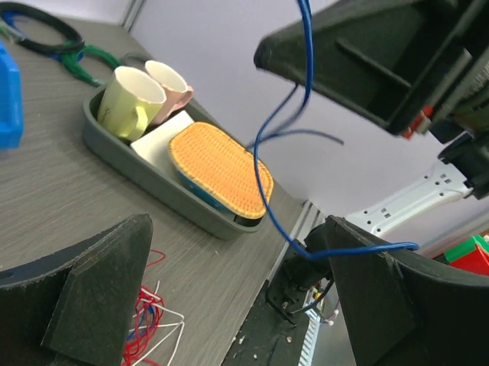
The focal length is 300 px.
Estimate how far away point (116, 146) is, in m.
0.424
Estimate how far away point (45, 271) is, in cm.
7.7
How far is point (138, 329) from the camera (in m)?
0.339
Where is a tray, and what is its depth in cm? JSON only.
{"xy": [226, 226], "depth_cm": 48.2}
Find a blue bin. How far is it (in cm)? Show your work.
Position in the image: (11, 93)
Edge pixels: (11, 58), (11, 148)
Apparent size = 148 - 58 = 90 px
True size ≈ 10.1 cm
Depth = focal length × true size / apparent size = 300 × 10.1 / 90 = 33.7 cm
